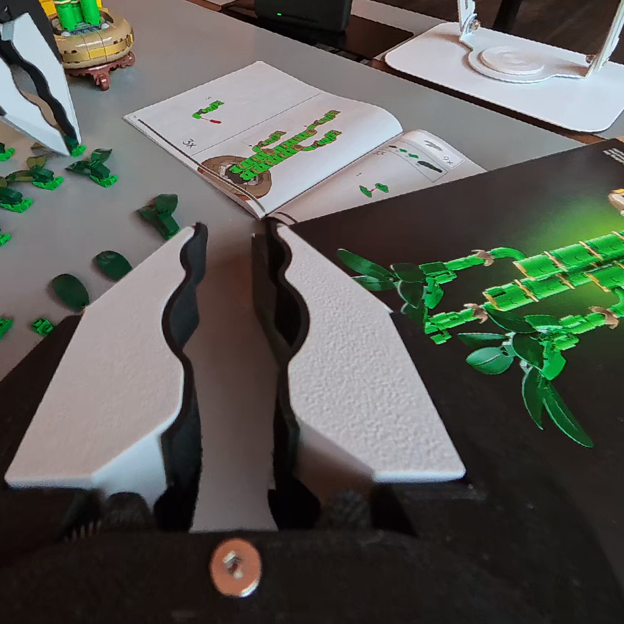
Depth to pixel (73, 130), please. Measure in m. Roughly 0.317 m
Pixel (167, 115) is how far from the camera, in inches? Roughly 15.0 in
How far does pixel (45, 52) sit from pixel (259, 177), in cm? Roughly 18.7 cm
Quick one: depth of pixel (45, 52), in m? Roughly 0.278 m
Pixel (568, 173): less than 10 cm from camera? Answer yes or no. No
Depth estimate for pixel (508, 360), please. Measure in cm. Roughly 18.8 cm
